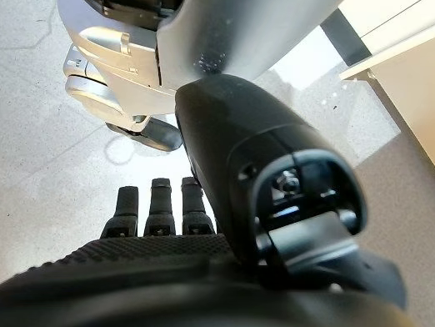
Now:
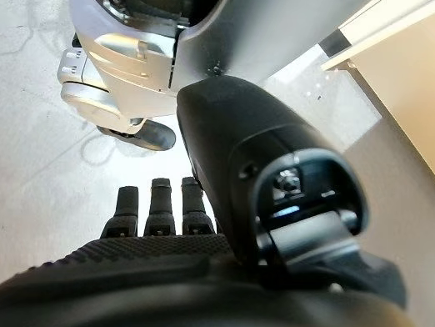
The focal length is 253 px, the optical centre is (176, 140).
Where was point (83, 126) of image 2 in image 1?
[93, 121]
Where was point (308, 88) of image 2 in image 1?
[324, 96]
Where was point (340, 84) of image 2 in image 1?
[358, 95]
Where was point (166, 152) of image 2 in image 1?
[174, 152]
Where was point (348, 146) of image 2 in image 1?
[363, 159]
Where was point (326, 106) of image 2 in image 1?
[342, 116]
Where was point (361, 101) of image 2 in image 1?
[379, 113]
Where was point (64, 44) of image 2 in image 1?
hidden
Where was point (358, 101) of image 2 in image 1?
[376, 113]
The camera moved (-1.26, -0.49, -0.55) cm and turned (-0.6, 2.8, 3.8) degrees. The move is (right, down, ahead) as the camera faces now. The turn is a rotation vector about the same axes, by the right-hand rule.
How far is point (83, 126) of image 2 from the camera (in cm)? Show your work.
Same point in image 1: (93, 121)
Lens distortion: small
Without the rotation = (93, 121) rotated by (0.6, -2.8, -3.8) degrees = (78, 124)
Disparity in x = 78 - 83 = -5 px, too small to triangulate
Depth by eye: about 74.9 cm
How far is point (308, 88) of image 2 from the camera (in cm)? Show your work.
Same point in image 1: (324, 96)
Lens distortion: small
Without the rotation = (324, 96) rotated by (0.6, -2.8, -3.8) degrees = (305, 85)
Disparity in x = 305 - 308 = -3 px, too small to triangulate
Depth by eye: about 83.3 cm
